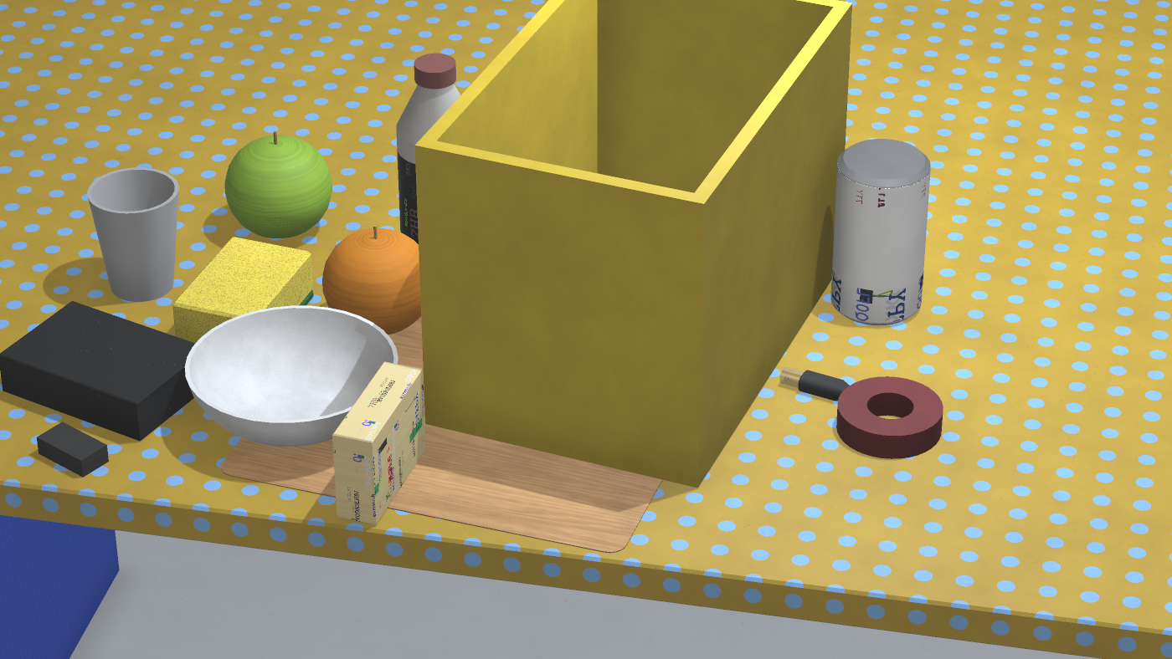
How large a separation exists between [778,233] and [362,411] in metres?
0.32

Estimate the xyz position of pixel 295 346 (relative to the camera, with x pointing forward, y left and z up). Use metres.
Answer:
(2.144, 0.204, -0.012)

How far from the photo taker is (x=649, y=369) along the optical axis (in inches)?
78.72

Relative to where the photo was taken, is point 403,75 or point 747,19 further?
point 403,75

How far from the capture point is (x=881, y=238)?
2159 mm

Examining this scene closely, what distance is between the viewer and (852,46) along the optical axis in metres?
2.57

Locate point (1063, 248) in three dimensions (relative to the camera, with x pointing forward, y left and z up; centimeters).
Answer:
(229.3, -35.9, 6.1)

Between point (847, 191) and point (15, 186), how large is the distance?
2.186 feet

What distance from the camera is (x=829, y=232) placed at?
221.9 cm

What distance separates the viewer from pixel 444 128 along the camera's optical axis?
6.555 ft

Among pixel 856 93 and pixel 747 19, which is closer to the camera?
pixel 747 19

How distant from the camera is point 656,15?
7.229 feet

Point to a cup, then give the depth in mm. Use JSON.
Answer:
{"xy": [136, 230], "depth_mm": 2191}

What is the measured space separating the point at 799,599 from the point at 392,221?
0.54 metres

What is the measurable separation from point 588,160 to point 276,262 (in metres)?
0.25

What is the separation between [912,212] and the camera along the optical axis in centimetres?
215.4

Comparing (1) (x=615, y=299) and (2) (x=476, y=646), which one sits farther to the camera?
(2) (x=476, y=646)

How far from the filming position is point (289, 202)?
2.26 metres
